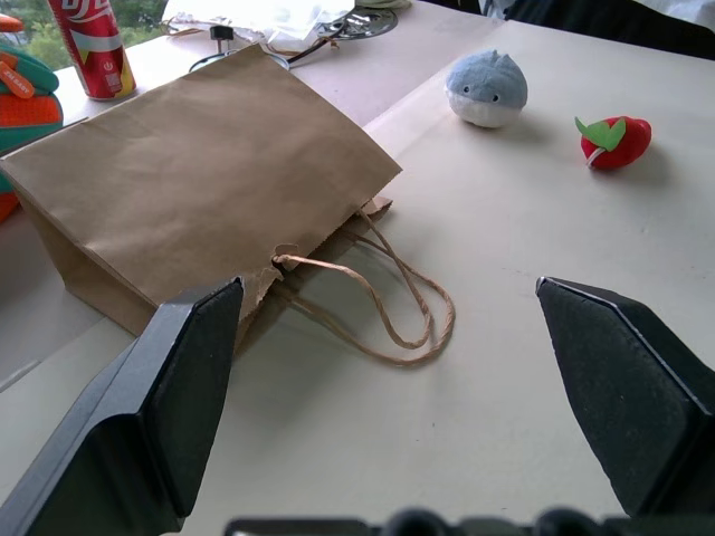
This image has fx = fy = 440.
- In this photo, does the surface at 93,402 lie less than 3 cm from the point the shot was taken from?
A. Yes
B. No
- B
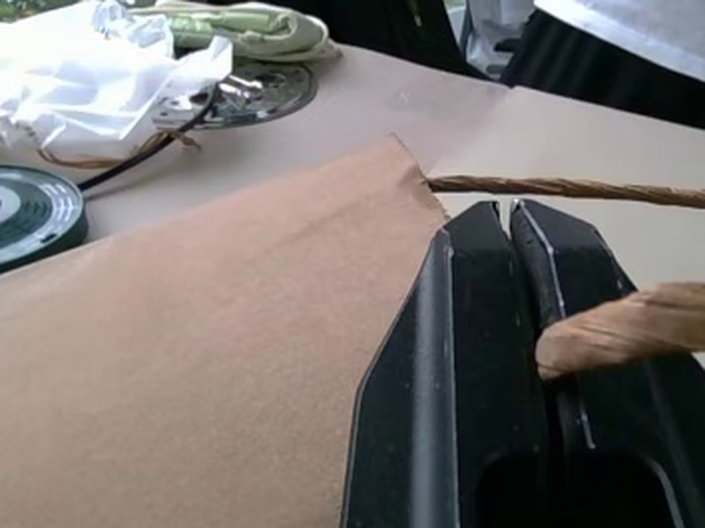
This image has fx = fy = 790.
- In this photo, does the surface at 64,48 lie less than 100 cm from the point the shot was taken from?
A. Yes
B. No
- A
